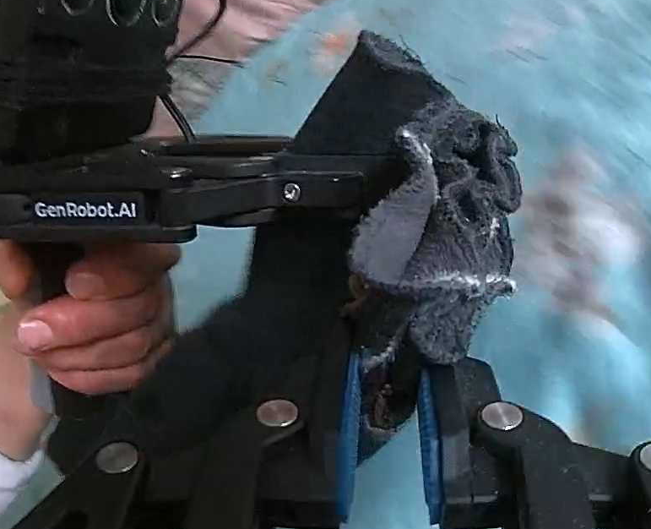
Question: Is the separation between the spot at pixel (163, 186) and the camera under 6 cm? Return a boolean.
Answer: False

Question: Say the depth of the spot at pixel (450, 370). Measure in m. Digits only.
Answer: 0.094

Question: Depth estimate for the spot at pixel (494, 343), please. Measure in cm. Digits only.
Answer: 18.5

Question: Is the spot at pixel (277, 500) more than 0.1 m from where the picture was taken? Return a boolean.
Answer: False

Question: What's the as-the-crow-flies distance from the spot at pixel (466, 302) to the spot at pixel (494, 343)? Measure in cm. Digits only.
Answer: 9.9

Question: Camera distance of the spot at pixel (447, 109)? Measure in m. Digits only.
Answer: 0.112

